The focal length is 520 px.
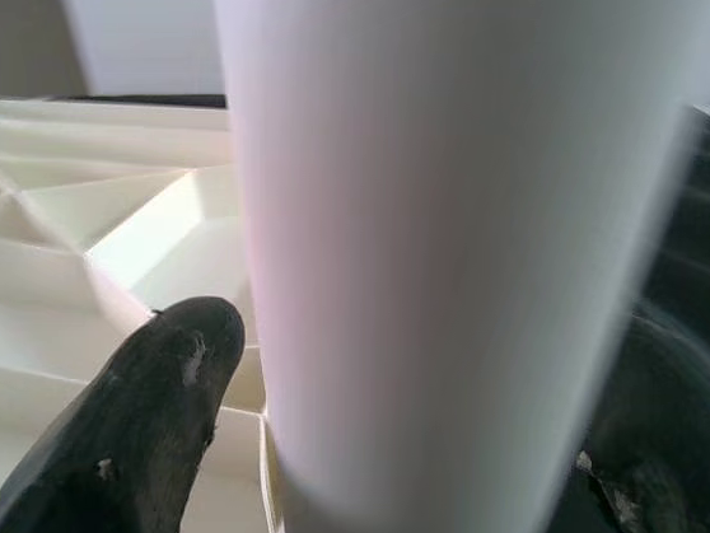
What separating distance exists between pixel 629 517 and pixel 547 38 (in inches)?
2.61

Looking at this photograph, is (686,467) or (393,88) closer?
(393,88)

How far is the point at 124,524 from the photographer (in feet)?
0.195

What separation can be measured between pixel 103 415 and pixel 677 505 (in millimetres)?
72

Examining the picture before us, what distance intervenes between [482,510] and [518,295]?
0.029 metres

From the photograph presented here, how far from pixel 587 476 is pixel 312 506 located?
4.0cm

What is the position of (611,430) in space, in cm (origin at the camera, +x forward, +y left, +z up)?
(7.3, -3.7, -2.3)

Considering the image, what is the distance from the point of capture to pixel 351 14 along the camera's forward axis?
0.038 metres

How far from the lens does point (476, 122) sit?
0.132ft

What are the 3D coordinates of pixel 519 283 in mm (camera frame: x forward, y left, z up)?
(47, -15, -2)

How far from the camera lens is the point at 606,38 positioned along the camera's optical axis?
39mm

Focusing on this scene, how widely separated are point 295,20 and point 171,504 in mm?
60

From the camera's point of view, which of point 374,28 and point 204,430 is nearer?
point 374,28

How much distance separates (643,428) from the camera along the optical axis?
0.229 feet

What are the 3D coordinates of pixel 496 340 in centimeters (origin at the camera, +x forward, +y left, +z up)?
(5.0, -1.4, -0.7)

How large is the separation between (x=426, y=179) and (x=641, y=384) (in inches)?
1.95

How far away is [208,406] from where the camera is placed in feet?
0.256

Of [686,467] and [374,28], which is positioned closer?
[374,28]

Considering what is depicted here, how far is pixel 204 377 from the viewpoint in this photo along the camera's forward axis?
3.06 inches

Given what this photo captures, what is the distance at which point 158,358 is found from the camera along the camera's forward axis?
71mm

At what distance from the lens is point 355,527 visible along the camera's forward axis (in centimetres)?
6.3
